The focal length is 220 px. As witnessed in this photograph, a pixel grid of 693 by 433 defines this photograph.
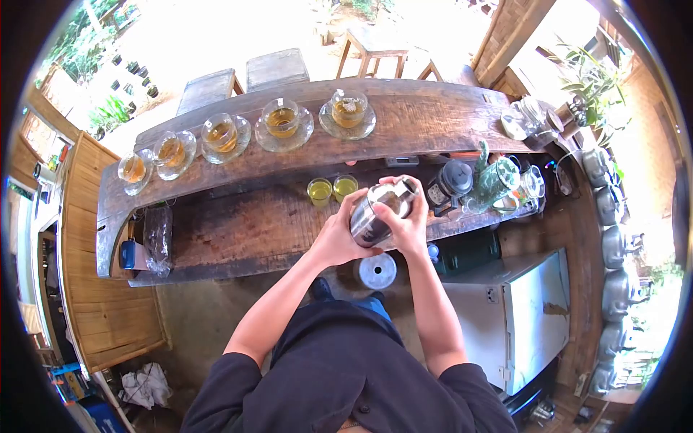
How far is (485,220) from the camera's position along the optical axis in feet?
2.20

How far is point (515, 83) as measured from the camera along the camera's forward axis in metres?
0.86

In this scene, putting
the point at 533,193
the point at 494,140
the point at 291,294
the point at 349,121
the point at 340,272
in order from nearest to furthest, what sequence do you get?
1. the point at 291,294
2. the point at 349,121
3. the point at 533,193
4. the point at 494,140
5. the point at 340,272

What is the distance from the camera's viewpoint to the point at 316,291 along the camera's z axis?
130.9cm

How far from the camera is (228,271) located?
53.4 centimetres

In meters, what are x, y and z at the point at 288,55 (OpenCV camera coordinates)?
(-0.320, -0.824, 0.913)

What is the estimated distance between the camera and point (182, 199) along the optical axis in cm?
57.4

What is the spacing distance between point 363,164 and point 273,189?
0.28m

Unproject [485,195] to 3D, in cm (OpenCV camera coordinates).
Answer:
(39.9, -5.5, 56.9)

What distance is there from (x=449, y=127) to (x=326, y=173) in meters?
0.39

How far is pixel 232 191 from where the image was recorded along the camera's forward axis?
0.60 m

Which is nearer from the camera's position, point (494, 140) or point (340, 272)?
point (494, 140)

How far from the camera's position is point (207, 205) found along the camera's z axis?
0.58 metres

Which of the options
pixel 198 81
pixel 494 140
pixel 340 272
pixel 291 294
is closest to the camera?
pixel 291 294

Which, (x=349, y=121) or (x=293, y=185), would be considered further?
(x=293, y=185)

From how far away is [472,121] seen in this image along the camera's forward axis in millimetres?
589

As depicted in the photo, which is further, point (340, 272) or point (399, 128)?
point (340, 272)

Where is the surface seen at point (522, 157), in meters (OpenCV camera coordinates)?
(0.708, -0.234, 0.697)

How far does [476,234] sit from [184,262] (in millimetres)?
1499

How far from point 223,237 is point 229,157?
0.747ft

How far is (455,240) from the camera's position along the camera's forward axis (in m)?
1.22

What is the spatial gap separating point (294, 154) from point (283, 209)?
17.9 cm

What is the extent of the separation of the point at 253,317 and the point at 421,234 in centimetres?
31.9
